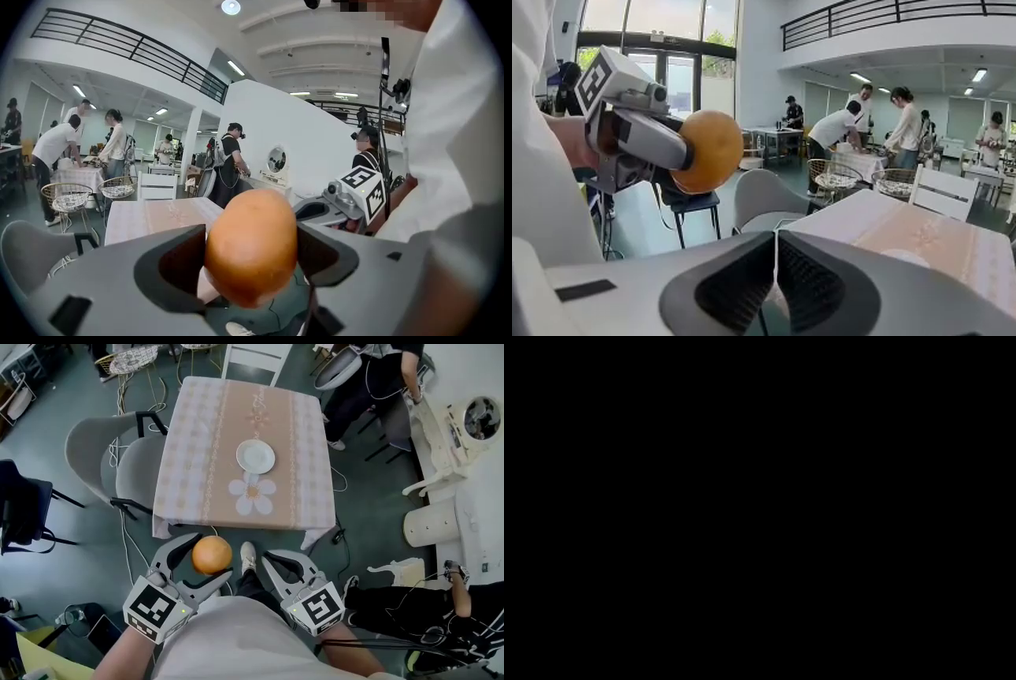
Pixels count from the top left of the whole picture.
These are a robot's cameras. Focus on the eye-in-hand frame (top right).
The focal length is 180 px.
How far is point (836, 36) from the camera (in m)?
3.528
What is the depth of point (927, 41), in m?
2.238
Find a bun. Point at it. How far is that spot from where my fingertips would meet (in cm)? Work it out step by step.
Where the fingertips would meet: pixel (771, 230), depth: about 10.7 cm
Bun: pixel (708, 149), depth: about 14.5 cm
Ahead = object depth - fingertip depth = 14.5 - 10.7 = 3.8 cm
Right of the fingertips: about -5.4 cm
Down from the fingertips: about -4.9 cm
Distance = sqrt(ahead^2 + right^2 + down^2) = sqrt(3.8^2 + (-5.4)^2 + (-4.9)^2) = 8.2 cm
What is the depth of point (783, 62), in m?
4.785
